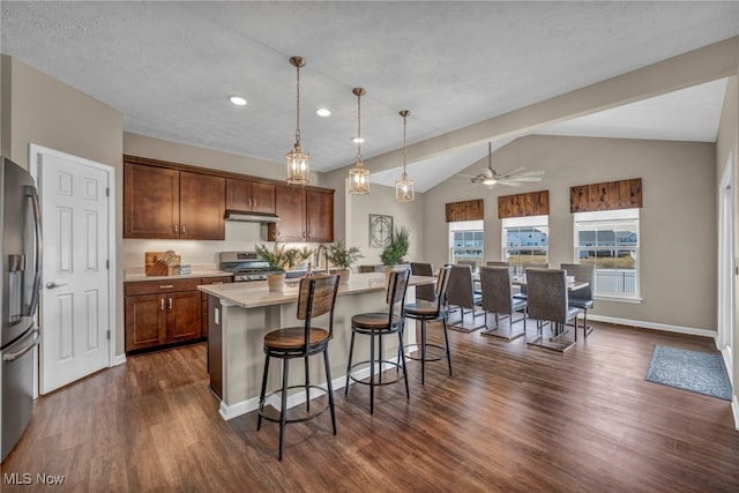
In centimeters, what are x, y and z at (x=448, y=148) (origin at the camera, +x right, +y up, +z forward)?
(107, 133, 441)

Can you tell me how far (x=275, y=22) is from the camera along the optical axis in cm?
220

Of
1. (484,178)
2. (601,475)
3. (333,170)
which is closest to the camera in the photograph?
(601,475)

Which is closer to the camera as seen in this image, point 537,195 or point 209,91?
point 209,91

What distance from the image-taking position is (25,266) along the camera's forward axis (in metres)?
2.20

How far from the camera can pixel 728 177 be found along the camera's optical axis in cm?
313

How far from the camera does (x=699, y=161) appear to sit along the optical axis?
4512 millimetres

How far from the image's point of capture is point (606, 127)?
15.4 ft

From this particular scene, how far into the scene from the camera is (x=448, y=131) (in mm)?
4324

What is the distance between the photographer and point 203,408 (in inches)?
103

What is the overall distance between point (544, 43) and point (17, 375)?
14.3ft

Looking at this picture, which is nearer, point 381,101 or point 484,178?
point 381,101

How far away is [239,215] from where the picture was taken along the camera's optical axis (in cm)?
493

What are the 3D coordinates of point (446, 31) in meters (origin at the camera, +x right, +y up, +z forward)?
(0.55, 1.52, 2.31)

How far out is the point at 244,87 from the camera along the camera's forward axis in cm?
311

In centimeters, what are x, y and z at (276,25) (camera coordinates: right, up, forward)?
(-64, 152, 224)

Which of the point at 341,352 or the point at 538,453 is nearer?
the point at 538,453

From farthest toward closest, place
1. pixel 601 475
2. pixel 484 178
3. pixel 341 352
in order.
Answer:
pixel 484 178 > pixel 341 352 > pixel 601 475

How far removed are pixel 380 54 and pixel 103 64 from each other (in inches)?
91.2

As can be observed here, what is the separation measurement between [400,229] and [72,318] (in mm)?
5819

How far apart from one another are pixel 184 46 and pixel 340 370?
2952 mm

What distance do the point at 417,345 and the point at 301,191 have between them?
3413 mm

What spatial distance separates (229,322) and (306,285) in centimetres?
84
